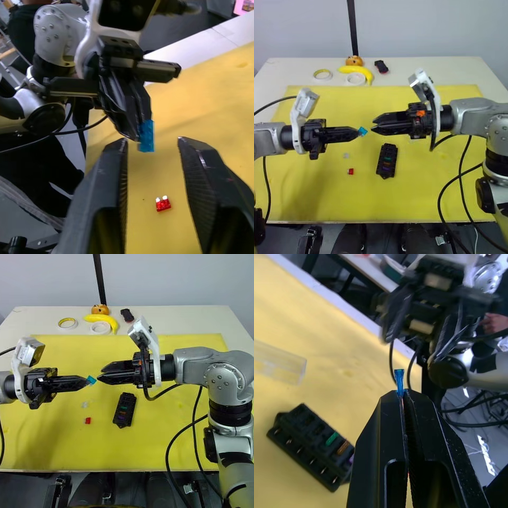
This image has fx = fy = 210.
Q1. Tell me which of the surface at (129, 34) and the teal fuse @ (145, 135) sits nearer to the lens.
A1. teal fuse @ (145, 135)

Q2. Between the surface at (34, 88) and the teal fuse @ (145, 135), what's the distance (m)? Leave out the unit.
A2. 0.242

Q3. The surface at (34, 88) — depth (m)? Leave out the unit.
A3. 0.307

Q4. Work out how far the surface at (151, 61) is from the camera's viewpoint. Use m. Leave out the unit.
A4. 0.180

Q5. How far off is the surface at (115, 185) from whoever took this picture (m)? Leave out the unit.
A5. 0.063

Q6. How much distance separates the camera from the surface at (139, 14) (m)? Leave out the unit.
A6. 0.163

